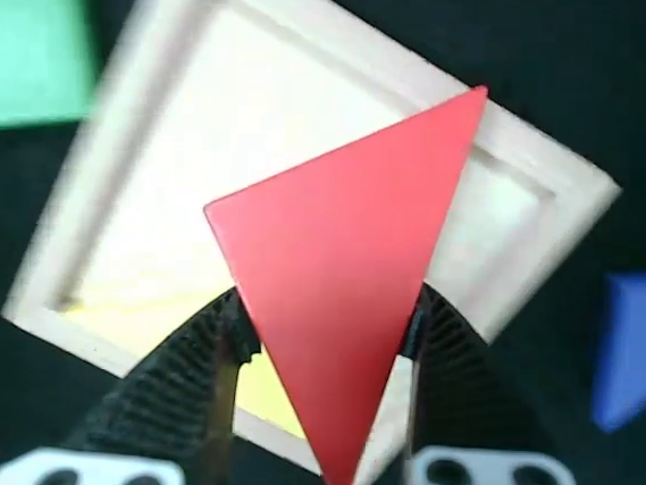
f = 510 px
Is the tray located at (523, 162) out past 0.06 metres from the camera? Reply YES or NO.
YES
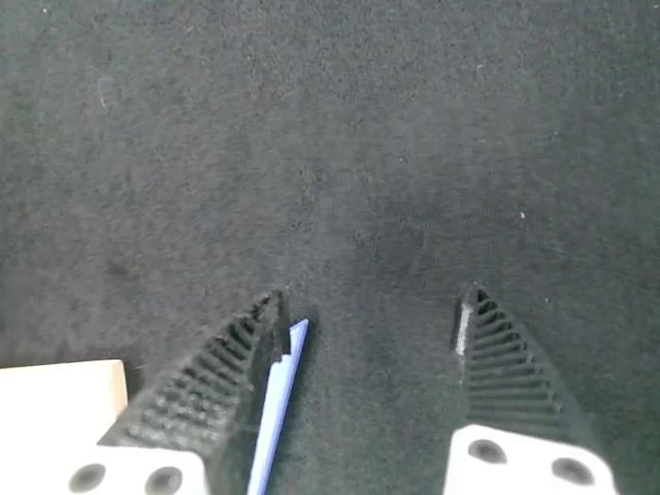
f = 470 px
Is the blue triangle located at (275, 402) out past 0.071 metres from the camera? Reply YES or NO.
YES
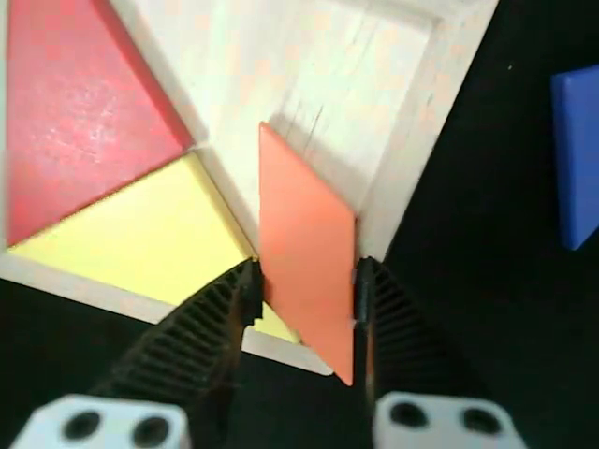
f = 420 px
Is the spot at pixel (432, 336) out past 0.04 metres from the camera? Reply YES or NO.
YES
